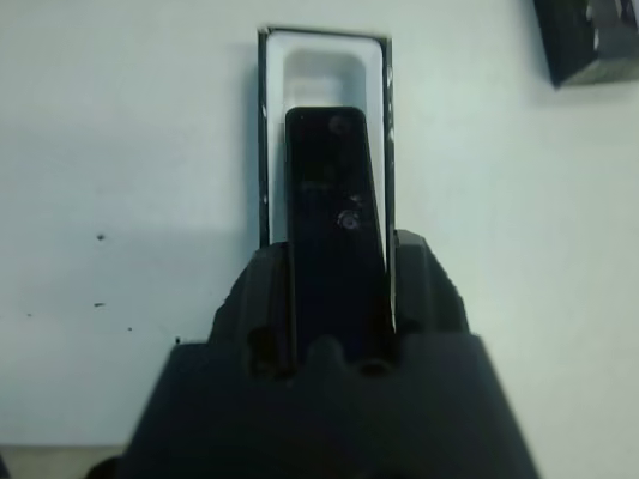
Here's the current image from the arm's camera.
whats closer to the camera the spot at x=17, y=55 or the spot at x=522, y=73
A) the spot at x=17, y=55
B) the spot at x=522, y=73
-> A) the spot at x=17, y=55
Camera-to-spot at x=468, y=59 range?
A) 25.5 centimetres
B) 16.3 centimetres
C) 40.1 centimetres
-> B) 16.3 centimetres
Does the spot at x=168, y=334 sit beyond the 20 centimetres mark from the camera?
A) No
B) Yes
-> A) No
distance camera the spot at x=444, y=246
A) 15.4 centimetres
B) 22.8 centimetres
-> A) 15.4 centimetres
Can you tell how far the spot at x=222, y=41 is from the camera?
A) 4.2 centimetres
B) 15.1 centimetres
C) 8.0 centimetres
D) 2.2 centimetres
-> B) 15.1 centimetres
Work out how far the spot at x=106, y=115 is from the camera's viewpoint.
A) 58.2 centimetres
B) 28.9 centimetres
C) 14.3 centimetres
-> C) 14.3 centimetres
